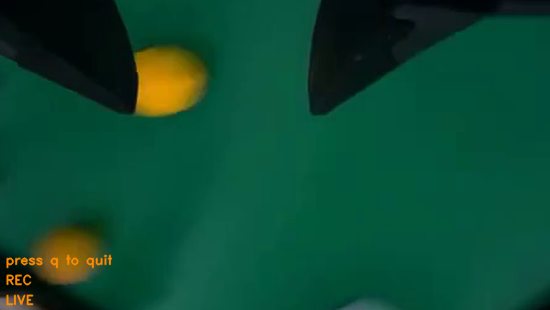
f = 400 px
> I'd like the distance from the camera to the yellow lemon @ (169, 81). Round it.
29 cm
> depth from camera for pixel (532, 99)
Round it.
27 cm
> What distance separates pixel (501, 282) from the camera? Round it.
34 cm
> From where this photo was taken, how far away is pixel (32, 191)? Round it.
47 cm
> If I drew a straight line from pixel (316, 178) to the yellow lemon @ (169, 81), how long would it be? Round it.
14 cm
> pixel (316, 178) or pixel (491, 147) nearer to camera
pixel (491, 147)
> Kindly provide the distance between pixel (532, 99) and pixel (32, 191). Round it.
51 cm
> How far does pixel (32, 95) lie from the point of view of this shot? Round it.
39 cm
